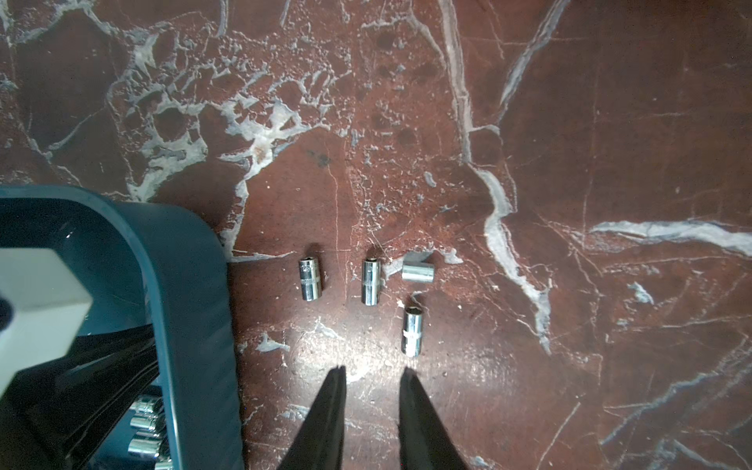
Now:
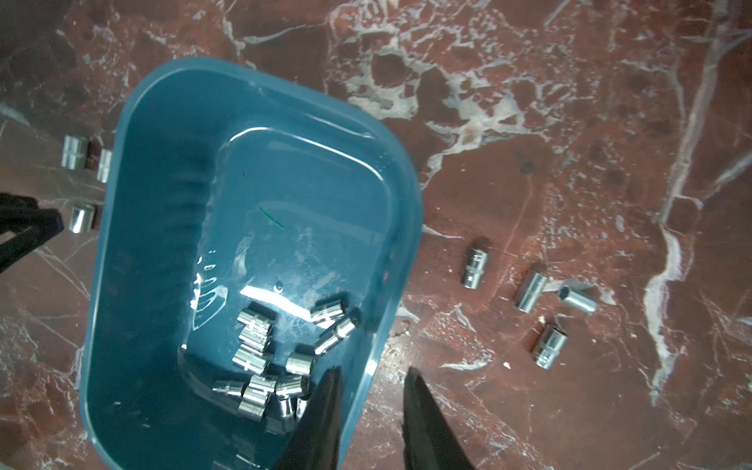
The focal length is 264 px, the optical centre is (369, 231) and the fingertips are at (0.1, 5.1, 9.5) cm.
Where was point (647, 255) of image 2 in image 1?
[470, 200]
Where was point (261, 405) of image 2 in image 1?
out of view
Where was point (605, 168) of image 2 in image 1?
[392, 131]
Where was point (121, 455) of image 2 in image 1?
out of view
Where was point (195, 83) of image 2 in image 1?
out of view
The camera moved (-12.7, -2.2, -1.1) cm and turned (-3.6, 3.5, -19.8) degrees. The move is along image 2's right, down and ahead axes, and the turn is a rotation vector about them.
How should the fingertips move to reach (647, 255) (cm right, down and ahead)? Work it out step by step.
In image 1: (470, 200)
Lens distortion: small
Without the rotation = (470, 200) rotated by (3.6, -3.5, 19.8) degrees = (460, 217)
Disparity in x = 460 - 647 = -187 px
Pixels from centre = 460 - 369 = 91 px
Depth = (focal length × move right - pixels from centre × move ahead) / disparity = (264 × (-12.7) - 91 × (-1.1)) / (-187) = (-3352.8 - (-100.1)) / (-187) = -3252.7 / (-187) = 17.4 cm
Right of the camera = (x - centre x) × depth / focal length = (647 - 369) × 17.4 / 264 = 18.3 cm
Down from the camera = (y - centre y) × depth / focal length = (255 - 231) × 17.4 / 264 = 1.6 cm
Offset = (right, down, depth) - fingertips = (18.3, 1.6, 17.4) - (0.1, 5.1, 9.5) = (18.2, -3.5, 7.9) cm
Between the fingers? no
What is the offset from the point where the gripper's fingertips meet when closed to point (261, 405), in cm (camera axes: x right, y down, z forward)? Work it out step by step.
In image 1: out of view, so can't triangulate
Estimated depth ≈ 21.0 cm
Right of the camera ≈ -8.6 cm
Down from the camera ≈ 12.9 cm
Offset = (right, down, depth) - fingertips = (-8.6, 12.9, 21.0) - (0.1, 5.1, 9.5) = (-8.7, 7.8, 11.5) cm
Between the fingers? no
